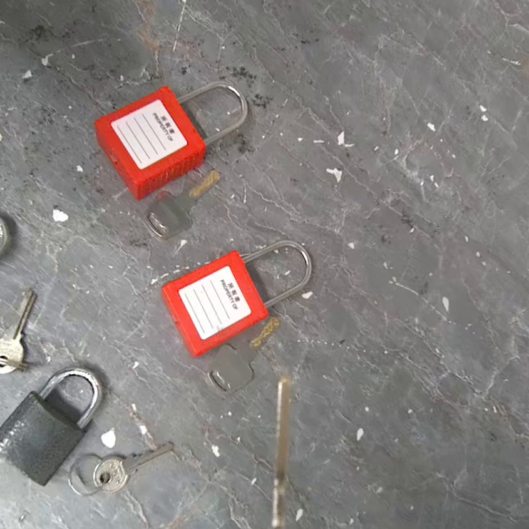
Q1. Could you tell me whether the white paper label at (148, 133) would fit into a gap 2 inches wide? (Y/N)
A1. Y

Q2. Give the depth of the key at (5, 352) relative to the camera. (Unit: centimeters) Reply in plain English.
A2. From the viewpoint of this photo, the key at (5, 352) is 20.7 centimeters away.

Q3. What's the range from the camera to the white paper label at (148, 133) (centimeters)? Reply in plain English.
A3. The white paper label at (148, 133) is at a depth of 22.5 centimeters.

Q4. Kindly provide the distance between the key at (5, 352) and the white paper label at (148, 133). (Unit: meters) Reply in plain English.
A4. The estimated distance from the white paper label at (148, 133) to the key at (5, 352) is 0.126 meters.

